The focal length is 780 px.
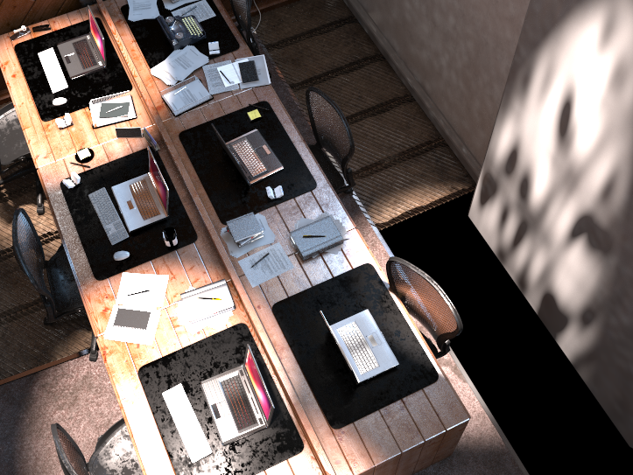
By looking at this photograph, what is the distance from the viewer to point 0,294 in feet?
18.3

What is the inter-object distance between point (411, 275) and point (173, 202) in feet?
5.40

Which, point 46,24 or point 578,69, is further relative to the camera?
point 46,24

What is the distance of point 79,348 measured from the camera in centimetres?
535

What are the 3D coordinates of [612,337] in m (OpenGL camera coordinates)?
(1.70, -0.57, -4.53)

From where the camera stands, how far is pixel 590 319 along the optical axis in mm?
4681

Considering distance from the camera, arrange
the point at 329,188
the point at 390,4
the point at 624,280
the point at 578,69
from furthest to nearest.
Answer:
the point at 390,4
the point at 329,188
the point at 624,280
the point at 578,69

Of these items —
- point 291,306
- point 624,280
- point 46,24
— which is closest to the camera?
point 624,280

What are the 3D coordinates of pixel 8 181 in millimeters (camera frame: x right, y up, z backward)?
(-2405, 437, -5989)

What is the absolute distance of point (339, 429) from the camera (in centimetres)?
430

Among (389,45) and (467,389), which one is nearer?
(467,389)

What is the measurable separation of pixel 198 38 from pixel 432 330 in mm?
2795

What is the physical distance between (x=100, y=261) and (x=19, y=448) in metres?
1.34

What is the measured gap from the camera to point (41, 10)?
5.98 m

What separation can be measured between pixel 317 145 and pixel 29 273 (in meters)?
2.25

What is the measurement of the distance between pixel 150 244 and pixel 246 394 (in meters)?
1.19

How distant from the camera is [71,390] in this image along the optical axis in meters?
5.19

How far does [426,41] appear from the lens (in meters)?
5.96

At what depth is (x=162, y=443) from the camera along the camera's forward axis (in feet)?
14.0

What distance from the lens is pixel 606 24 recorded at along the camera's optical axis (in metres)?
3.49

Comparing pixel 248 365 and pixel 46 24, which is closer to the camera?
pixel 248 365

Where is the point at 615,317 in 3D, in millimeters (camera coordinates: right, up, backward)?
(1675, -451, -4422)

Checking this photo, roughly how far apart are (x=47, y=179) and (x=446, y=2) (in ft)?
9.90
